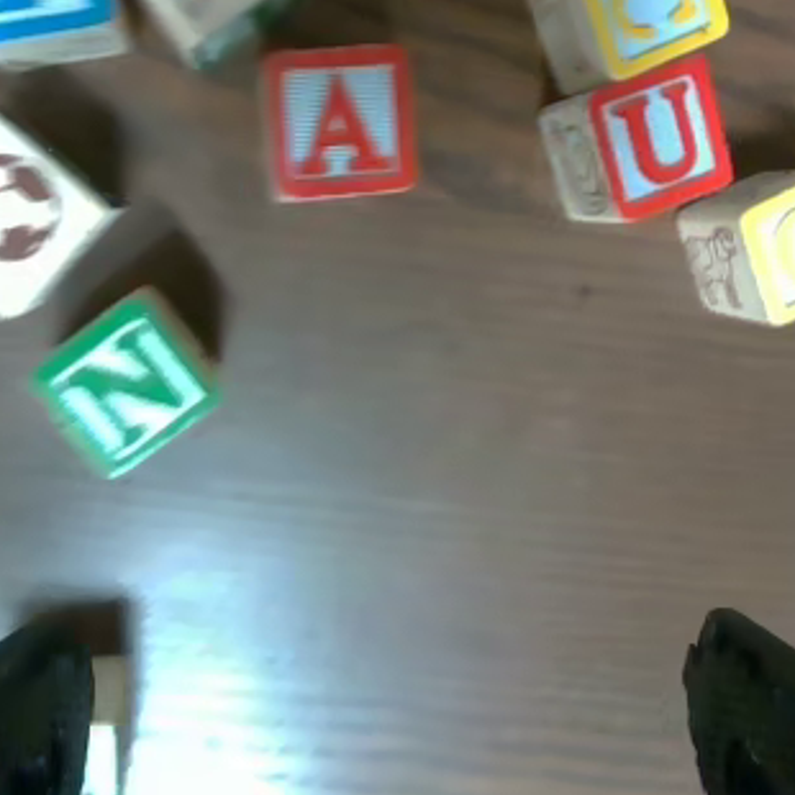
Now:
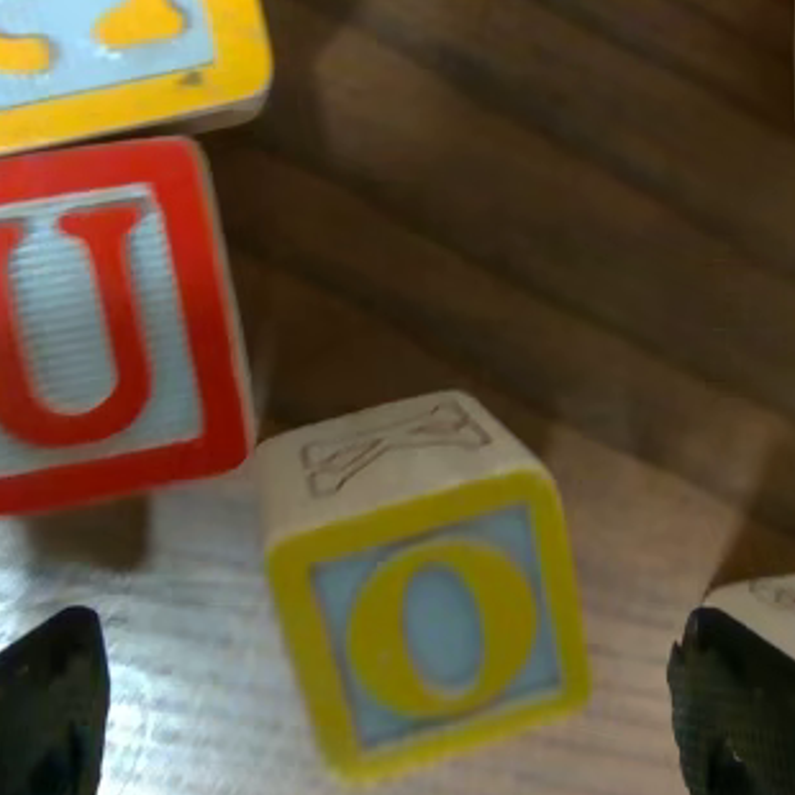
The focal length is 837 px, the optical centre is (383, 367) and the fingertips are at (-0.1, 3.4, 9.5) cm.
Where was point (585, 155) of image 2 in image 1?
out of view
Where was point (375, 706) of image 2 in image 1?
[788, 287]
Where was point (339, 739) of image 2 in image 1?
[777, 303]
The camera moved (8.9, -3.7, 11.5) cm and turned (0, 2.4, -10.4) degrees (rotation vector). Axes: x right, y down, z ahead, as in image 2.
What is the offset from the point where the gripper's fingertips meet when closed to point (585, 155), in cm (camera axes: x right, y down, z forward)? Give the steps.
Match in image 1: out of view, so can't triangulate
Depth by eye: about 10.7 cm
Right of the camera = (x - centre x) * depth / focal length = (585 - 383) * 10.7 / 837 = 2.6 cm
Down from the camera = (y - centre y) * depth / focal length = (155 - 367) * 10.7 / 837 = -2.7 cm
Offset = (right, down, depth) - fingertips = (2.6, -2.7, 10.7) - (-0.1, 3.4, 9.5) = (2.7, -6.1, 1.2) cm
Between the fingers? no
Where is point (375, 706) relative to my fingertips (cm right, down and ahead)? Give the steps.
Match in image 1: (788, 287)
Lens distortion: small
Without the rotation = (788, 287) rotated by (0, -2.4, 10.4) degrees = (753, 358)
Shift in x = 753 - 375 = 378 px
Pixels from centre = 753 - 383 = 370 px
Depth = (focal length * move right - pixels from centre * move ahead) / shift = (837 * 8.9 - 370 * 11.5) / 378 = (7449.3 - 4255) / 378 = 3194.3 / 378 = 8.5 cm
Right of the camera = (x - centre x) * depth / focal length = (375 - 383) * 8.5 / 837 = -0.1 cm
Down from the camera = (y - centre y) * depth / focal length = (706 - 367) * 8.5 / 837 = 3.4 cm
Offset = (right, down, depth) - fingertips = (-0.1, 3.4, 8.5) - (-0.1, 3.4, 9.5) = (0.0, 0.0, -1.0) cm
Between the fingers? yes
